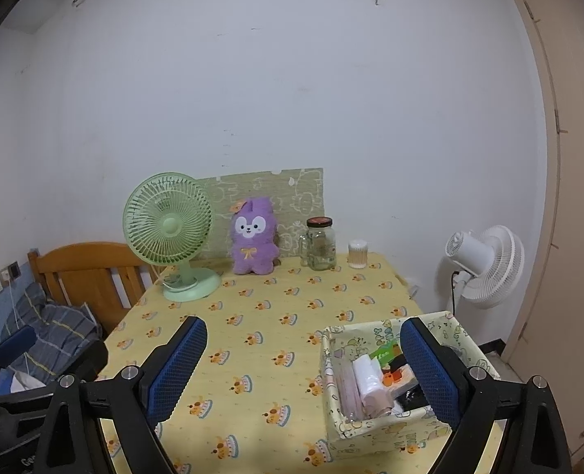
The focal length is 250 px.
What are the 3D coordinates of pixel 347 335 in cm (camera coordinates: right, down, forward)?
(7.3, 13.2, 31.3)

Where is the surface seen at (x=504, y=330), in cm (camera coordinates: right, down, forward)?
(117.3, 50.2, 95.0)

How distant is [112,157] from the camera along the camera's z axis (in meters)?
0.700

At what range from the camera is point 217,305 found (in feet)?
1.861

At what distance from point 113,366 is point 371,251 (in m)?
0.796

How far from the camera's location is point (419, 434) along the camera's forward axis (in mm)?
185

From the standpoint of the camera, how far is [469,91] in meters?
0.626

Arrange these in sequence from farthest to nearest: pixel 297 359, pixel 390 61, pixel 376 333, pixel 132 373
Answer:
pixel 390 61, pixel 297 359, pixel 376 333, pixel 132 373

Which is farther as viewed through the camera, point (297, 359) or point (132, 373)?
point (297, 359)

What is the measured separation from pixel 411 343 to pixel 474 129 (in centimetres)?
94.2

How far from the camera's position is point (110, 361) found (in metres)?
0.364

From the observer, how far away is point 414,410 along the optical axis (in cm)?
17.2

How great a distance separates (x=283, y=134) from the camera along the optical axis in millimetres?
704

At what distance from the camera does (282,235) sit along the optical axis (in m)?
0.799

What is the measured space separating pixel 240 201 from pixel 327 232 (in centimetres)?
27.4

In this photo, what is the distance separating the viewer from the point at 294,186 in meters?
0.753

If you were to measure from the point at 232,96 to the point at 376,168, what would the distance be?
0.492 metres

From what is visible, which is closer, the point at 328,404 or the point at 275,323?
the point at 328,404

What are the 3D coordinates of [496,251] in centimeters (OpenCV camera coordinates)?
(64.3, 3.6, 60.3)

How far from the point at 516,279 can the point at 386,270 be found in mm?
419

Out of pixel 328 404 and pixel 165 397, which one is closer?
pixel 165 397

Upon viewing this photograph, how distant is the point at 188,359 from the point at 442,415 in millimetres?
98

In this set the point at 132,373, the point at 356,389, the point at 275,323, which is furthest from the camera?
the point at 275,323
